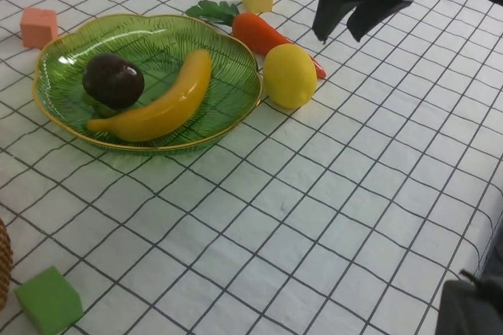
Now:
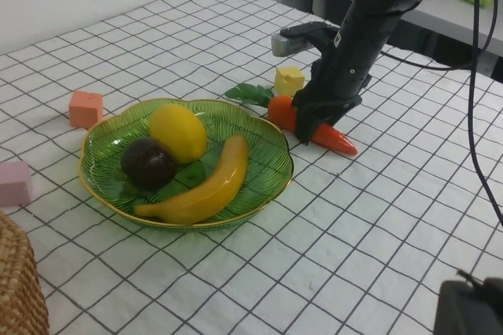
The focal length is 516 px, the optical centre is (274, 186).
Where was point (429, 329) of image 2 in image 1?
[401, 245]
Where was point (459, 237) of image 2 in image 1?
[431, 155]
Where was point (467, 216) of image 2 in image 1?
[441, 134]
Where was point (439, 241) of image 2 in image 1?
[411, 159]
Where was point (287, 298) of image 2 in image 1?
[258, 219]
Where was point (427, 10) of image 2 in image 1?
out of view
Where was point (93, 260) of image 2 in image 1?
[55, 186]
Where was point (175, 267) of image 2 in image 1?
[142, 191]
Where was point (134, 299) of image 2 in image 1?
[101, 224]
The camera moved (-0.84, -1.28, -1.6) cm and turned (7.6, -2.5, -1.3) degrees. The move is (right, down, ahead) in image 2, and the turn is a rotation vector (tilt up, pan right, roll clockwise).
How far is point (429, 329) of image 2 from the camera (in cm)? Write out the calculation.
Same point in image 1: (401, 245)
Lens distortion: small
Corrected for the turn = (401, 245) rotated by (-7.6, 2.5, 1.3) degrees = (426, 320)
Shift in y = 320 - 329 = -9 px, too small to triangulate
Depth by eye ≈ 52.2 cm
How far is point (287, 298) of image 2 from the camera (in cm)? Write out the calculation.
Same point in image 1: (258, 219)
Lens distortion: small
Corrected for the turn = (258, 219) rotated by (-7.6, 2.5, 1.3) degrees = (279, 289)
Shift in y = 289 - 298 = -9 px, too small to triangulate
Depth by eye ≈ 53.3 cm
